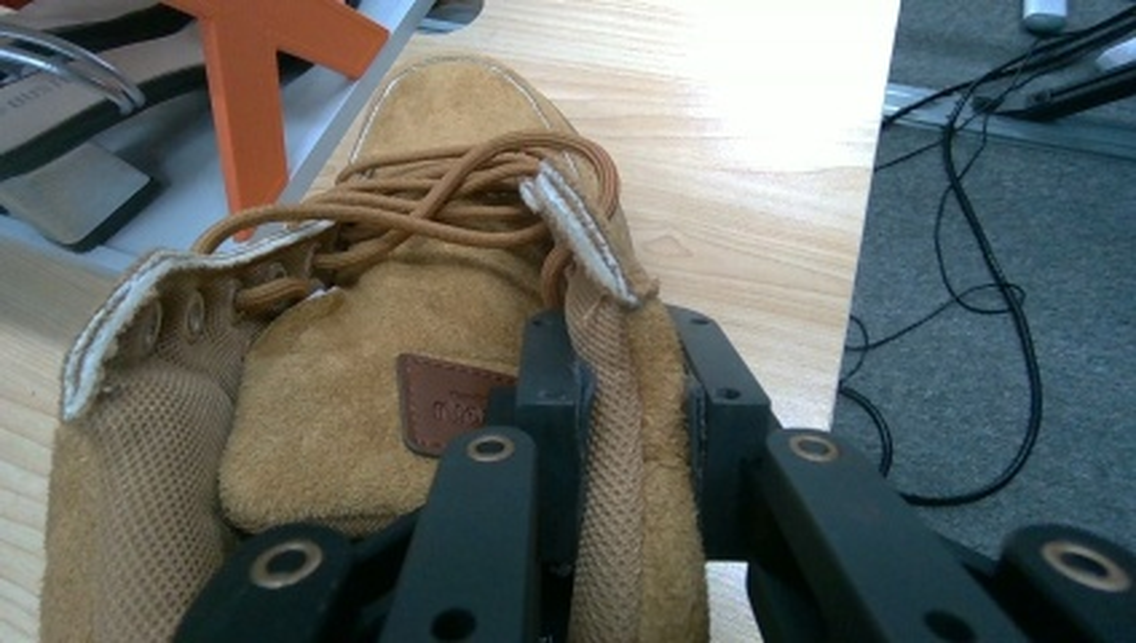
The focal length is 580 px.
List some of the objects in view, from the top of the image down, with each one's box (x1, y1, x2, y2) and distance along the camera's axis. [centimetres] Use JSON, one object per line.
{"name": "orange plastic part", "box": [166, 0, 388, 212], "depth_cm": 23.2}
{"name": "black cable", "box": [881, 8, 1136, 129], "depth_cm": 109.7}

